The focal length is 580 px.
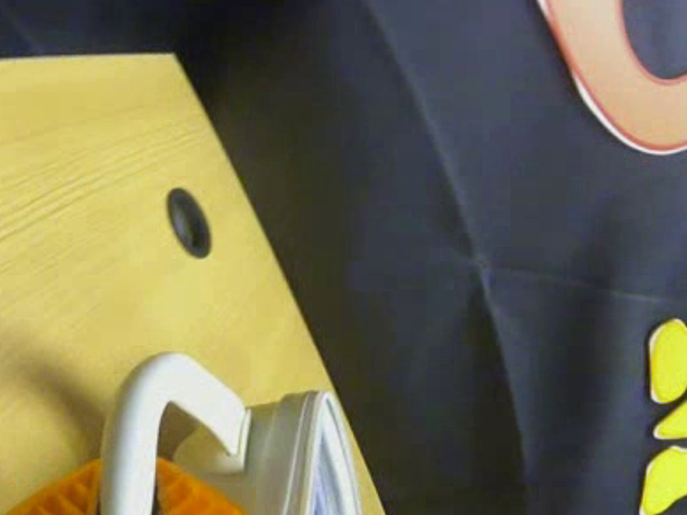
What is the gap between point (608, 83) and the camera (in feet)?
1.398

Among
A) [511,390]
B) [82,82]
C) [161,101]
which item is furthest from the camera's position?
[511,390]

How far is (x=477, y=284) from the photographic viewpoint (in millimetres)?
502

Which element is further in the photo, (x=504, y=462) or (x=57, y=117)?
(x=504, y=462)

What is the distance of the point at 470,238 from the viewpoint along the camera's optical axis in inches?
19.15

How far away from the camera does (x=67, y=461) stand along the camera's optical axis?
0.191 meters

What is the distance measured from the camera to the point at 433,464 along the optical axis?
1.943 ft

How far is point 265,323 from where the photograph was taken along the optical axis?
0.444m

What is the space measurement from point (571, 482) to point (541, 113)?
0.460 meters

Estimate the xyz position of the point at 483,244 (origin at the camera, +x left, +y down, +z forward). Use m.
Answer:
(-0.125, -0.011, 0.487)

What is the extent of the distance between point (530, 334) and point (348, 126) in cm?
27.7

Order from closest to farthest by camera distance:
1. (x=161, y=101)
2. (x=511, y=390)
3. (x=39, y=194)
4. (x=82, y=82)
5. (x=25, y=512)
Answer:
1. (x=25, y=512)
2. (x=39, y=194)
3. (x=82, y=82)
4. (x=161, y=101)
5. (x=511, y=390)

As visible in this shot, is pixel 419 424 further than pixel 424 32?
Yes

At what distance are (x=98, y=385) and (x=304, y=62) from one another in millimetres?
334

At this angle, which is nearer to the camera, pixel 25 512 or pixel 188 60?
pixel 25 512

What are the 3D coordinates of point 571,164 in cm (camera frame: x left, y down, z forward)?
(-20.4, -8.3, 45.5)

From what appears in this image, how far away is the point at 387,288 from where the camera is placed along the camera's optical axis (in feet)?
1.680

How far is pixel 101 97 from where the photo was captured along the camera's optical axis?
0.305 metres

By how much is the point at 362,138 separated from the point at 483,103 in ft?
0.354

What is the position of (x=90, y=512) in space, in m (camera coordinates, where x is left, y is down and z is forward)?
(0.049, 0.064, 0.101)

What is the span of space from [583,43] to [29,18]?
1.653 ft

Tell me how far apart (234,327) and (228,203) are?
4.81 inches

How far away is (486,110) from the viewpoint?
17.36 inches
